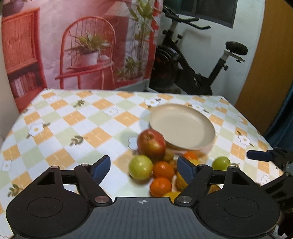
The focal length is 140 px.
Could you figure out which of the red apple at x=151, y=144 and the printed red backdrop at x=86, y=44 is farther away?
The printed red backdrop
Please tell me the depth of the checked tablecloth at x=71, y=126 as seen from the camera.
0.343 m
Measured from the camera, is the green apple at x=140, y=167 farther than the exercise bike at x=185, y=62? (Y/N)
N
Where along the depth axis is the empty beige plate at x=181, y=126, counting from the camera?
0.403 m
What is the distance between the camera and the point at x=81, y=175?
0.081 m
